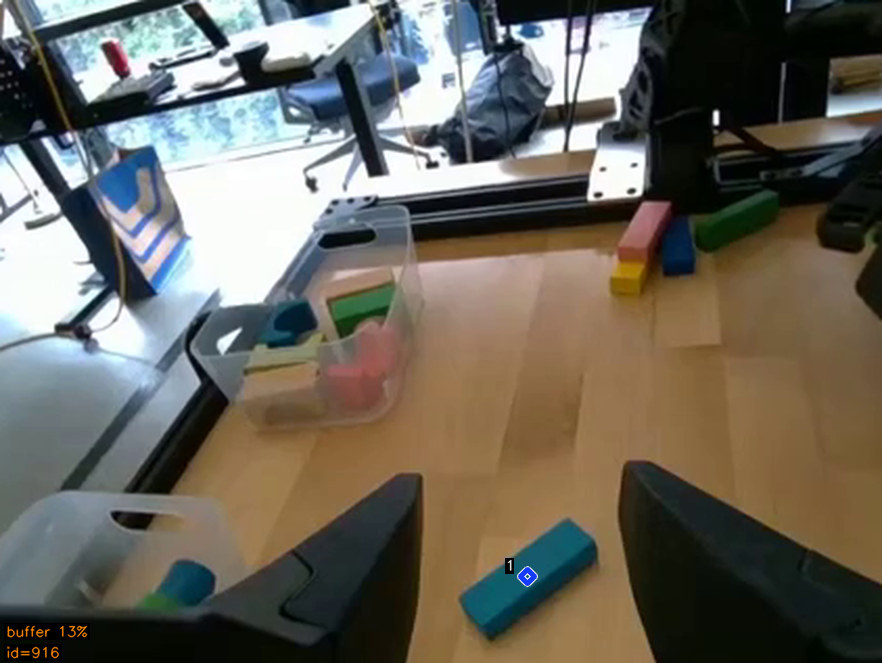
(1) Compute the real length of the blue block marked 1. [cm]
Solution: 7.9
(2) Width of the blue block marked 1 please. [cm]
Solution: 2.9
